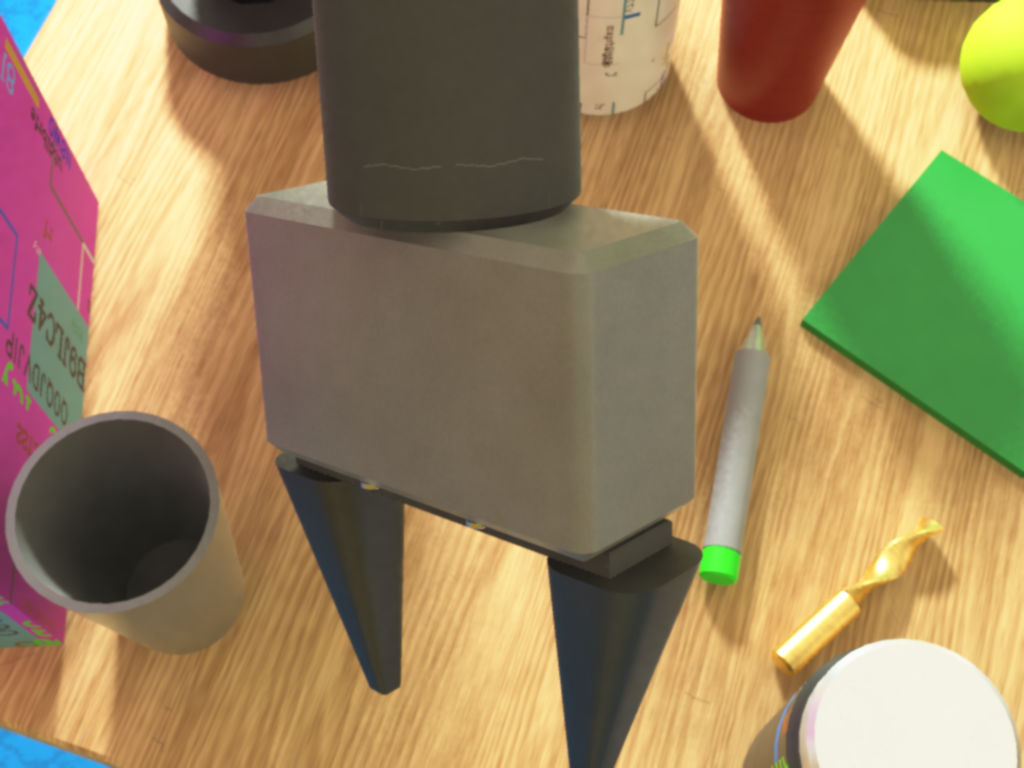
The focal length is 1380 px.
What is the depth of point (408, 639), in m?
0.529
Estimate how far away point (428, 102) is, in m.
0.264
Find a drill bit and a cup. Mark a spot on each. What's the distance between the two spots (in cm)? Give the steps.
Drill bit: pixel (849, 601), depth ≈ 52.2 cm
Cup: pixel (128, 531), depth ≈ 51.8 cm
Difference in the image plane ≈ 27.2 cm
Depth difference = 52.2 - 51.8 = 0.4 cm
Straight-line distance = sqrt(difference in the image plane^2 + depth difference^2) = sqrt(27.2^2 + 0.4^2) = 27.2 cm
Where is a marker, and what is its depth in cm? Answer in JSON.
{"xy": [736, 460], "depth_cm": 54.2}
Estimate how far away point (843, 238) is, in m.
0.599
